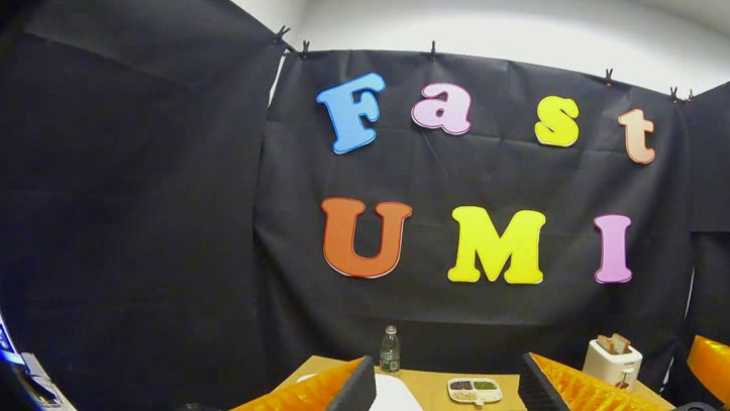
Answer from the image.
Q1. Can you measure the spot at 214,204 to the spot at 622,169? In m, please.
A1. 1.446 m

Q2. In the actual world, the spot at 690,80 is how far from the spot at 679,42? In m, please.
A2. 0.306 m

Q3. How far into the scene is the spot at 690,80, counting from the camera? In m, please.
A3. 0.825 m

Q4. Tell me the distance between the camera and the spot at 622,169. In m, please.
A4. 0.900 m

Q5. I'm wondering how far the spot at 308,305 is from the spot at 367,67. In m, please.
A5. 1.067 m

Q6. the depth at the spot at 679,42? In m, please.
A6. 0.854 m

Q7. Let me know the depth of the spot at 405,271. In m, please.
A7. 1.064 m

